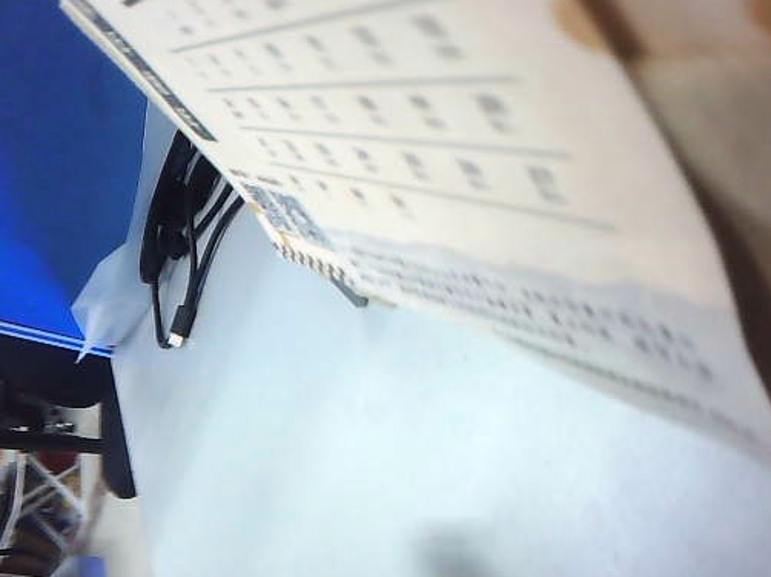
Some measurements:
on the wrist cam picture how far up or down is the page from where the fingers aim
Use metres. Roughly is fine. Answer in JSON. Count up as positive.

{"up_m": 0.06}

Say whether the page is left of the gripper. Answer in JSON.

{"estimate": false}

